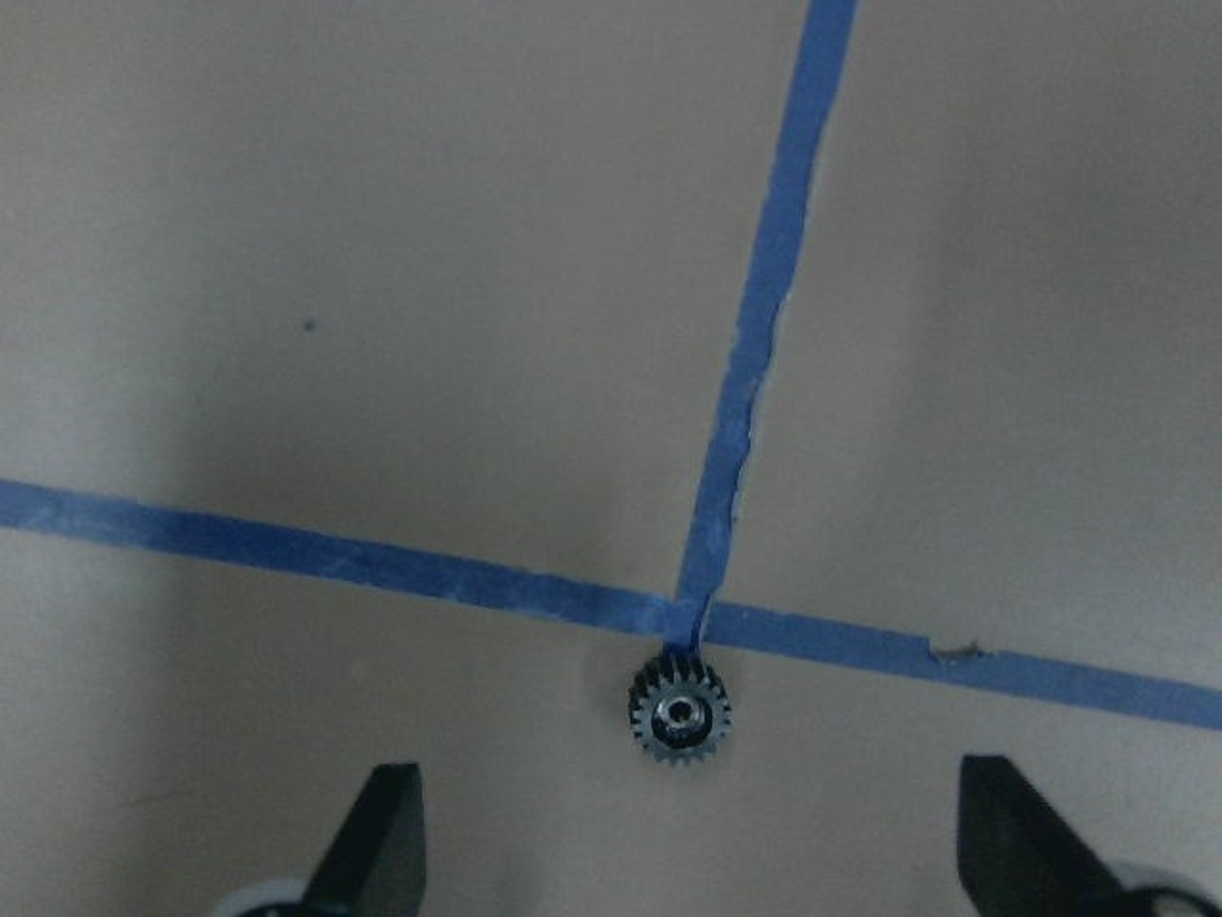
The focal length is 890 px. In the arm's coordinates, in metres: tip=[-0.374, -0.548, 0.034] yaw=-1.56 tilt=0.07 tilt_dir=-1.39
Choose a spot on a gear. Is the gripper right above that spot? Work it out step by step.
Gear: at (676, 696)
Going straight down, the gripper lands at: (665, 715)
Error right in the picture ≈ 0.003 m
Error up in the picture ≈ 0.004 m
Picture right, in the arm's axes = (cos(yaw), sin(yaw)) = (cos(-1.56), sin(-1.56)) = (0.011, -1.000)
Picture up, in the arm's axes = (-sin(yaw), cos(yaw)) = (1.000, 0.011)
Move = error right · picture right + error up · picture up = 0.003 · (0.011, -1.000) + 0.004 · (1.000, 0.011) = (0.004, -0.003) m
Goal = tip + move = (-0.374, -0.548) + (0.004, -0.003) = (-0.370, -0.551) m
Distance to move = √(0.004² + (-0.003)²) = 0.005 m
Lined up (within 0.02 m)? 0.005 < 0.02, so yes
